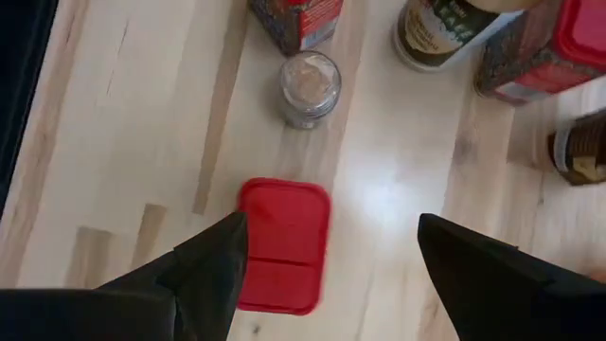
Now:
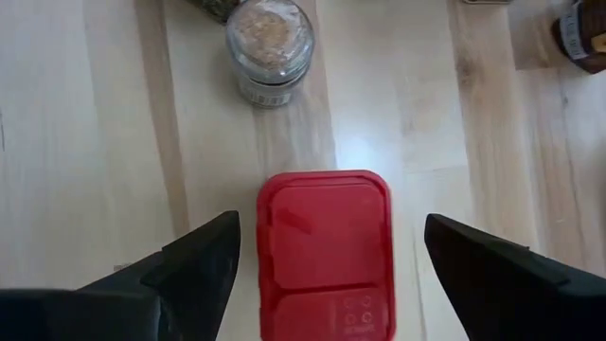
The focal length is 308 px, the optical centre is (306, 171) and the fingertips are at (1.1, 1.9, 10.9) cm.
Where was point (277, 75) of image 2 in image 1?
[305, 109]
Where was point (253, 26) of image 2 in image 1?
[299, 71]
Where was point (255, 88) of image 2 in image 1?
[288, 112]
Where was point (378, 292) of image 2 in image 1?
[312, 271]
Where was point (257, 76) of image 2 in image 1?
[291, 105]
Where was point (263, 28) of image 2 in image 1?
[305, 76]
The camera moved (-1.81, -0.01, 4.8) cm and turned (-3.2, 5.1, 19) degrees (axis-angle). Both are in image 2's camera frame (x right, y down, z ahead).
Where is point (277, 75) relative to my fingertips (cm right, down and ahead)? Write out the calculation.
Same point in image 1: (305, 109)
Lens distortion: small
With the camera's turn undone = (305, 109) rotated by (3.2, -5.1, -19) degrees = (254, 99)
Disparity in y = 99 - 75 = 24 px
Pixels from centre = 99 - 171 = -72 px
Depth = (focal length × move down - pixels from centre × move ahead) / disparity = (308 × (-0.01) - (-72) × 4.8) / 24 = (-3.08 - (-345.6)) / 24 = 342.52 / 24 = 14.3 cm
Right of the camera = (x - centre x) × depth / focal length = (277 - 306) × 14.3 / 308 = -1.3 cm
Down from the camera = (y - centre y) × depth / focal length = (75 - 171) × 14.3 / 308 = -4.5 cm
From the fingertips = (right, down, depth) - fingertips = (-1.3, -4.5, 14.3) - (1.1, 1.9, 10.9) = (-2.4, -6.4, 3.4) cm
Is that point where the fingertips would close? no
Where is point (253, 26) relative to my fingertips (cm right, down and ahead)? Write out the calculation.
Same point in image 1: (299, 71)
Lens distortion: small
With the camera's turn undone = (299, 71) rotated by (3.2, -5.1, -19) degrees = (235, 63)
Disparity in y = 63 - 26 = 37 px
Pixels from centre = 63 - 171 = -108 px
Depth = (focal length × move down - pixels from centre × move ahead) / disparity = (308 × (-0.01) - (-108) × 4.8) / 37 = (-3.08 - (-518.4)) / 37 = 515.32 / 37 = 13.9 cm
Right of the camera = (x - centre x) × depth / focal length = (253 - 306) × 13.9 / 308 = -2.4 cm
Down from the camera = (y - centre y) × depth / focal length = (26 - 171) × 13.9 / 308 = -6.5 cm
From the fingertips = (right, down, depth) - fingertips = (-2.4, -6.5, 13.9) - (1.1, 1.9, 10.9) = (-3.5, -8.4, 3.0) cm
Is that point where the fingertips would close? no
